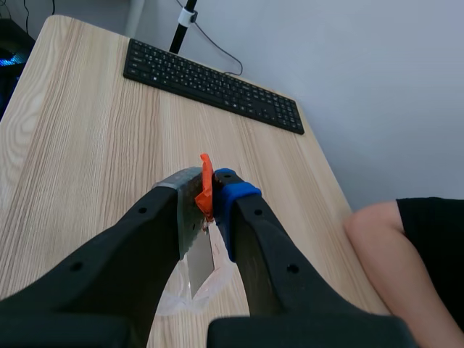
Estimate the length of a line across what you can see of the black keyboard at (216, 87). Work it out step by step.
Physical size: about 41.2 cm
Endpoints: (126, 57), (299, 115)
Size in pixels = sqrt((299 - 126)^2 + (115 - 57)^2) = 182 px
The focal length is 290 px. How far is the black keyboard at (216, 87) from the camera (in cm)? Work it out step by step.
Depth = focal length * physical size / size in pixels = 290 * 41.2 / 182 = 65.6 cm
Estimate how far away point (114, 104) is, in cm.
45.2
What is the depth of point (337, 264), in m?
0.468
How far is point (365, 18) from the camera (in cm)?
63.2
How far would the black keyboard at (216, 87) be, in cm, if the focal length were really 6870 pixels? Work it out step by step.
Depth = focal length * physical size / size in pixels = 6870 * 41.2 / 182 = 1555.2 cm
